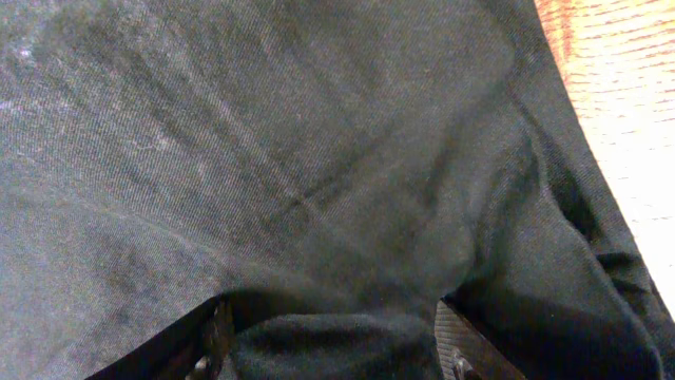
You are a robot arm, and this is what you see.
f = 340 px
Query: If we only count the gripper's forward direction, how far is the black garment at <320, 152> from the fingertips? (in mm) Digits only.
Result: 11
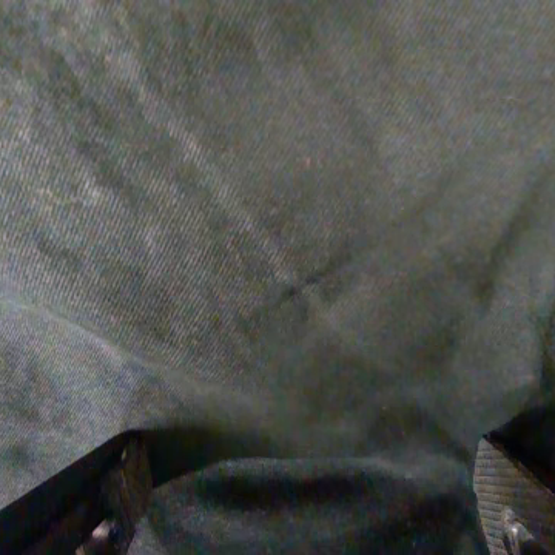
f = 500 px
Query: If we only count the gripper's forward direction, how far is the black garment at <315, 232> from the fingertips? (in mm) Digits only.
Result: 9
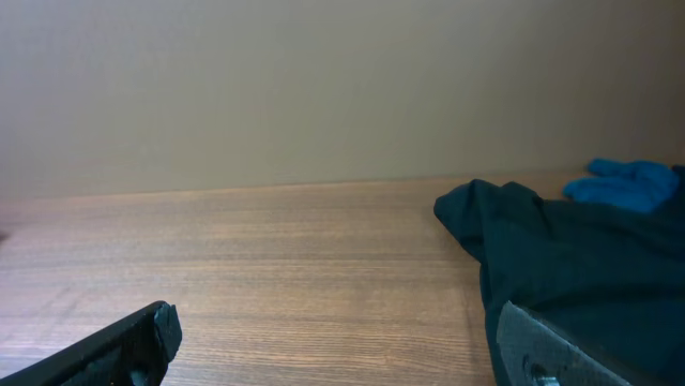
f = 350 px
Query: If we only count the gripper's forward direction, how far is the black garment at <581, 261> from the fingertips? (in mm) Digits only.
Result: 207
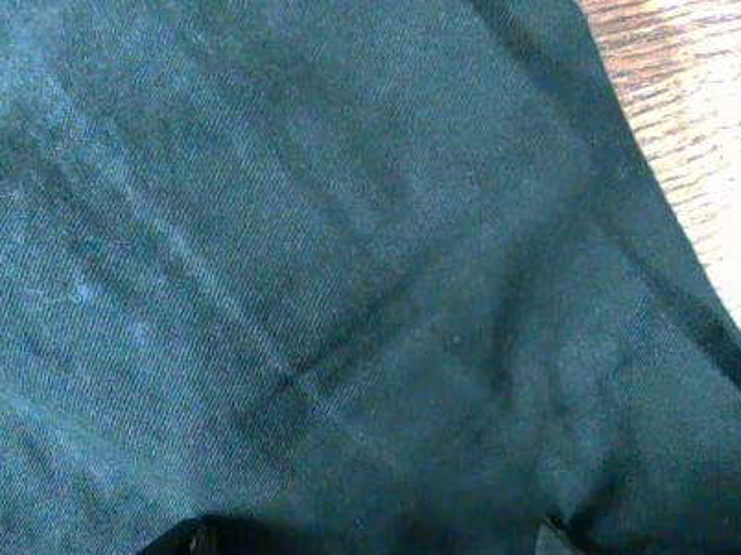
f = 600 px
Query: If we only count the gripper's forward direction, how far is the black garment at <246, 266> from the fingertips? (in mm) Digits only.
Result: 18
